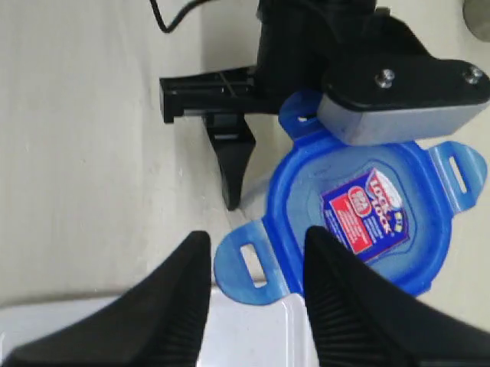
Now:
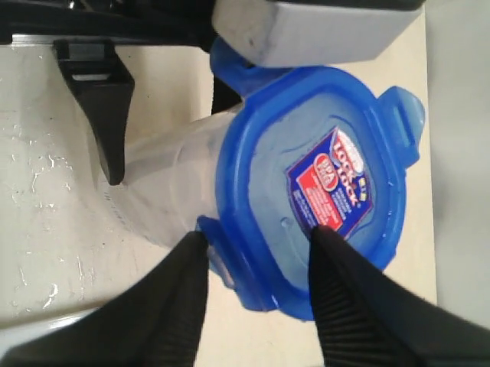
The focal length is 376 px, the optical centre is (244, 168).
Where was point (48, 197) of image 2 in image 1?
[188, 202]
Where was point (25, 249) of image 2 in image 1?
[174, 237]
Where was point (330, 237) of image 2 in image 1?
on the gripper
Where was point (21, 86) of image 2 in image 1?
[174, 129]
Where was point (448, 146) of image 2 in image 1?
out of view
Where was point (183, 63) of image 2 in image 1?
hidden
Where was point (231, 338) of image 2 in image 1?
hidden
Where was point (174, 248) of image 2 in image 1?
on the gripper
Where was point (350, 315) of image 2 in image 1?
on the gripper
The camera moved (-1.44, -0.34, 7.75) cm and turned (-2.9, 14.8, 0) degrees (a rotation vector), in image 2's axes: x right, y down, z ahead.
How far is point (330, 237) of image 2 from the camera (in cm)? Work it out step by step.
Same point in image 1: it moves with the camera, so can't triangulate
Depth by eye ≈ 10.7 cm
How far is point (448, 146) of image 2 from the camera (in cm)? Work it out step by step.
Same point in image 1: out of view, so can't triangulate
Depth by eye ≈ 39.5 cm
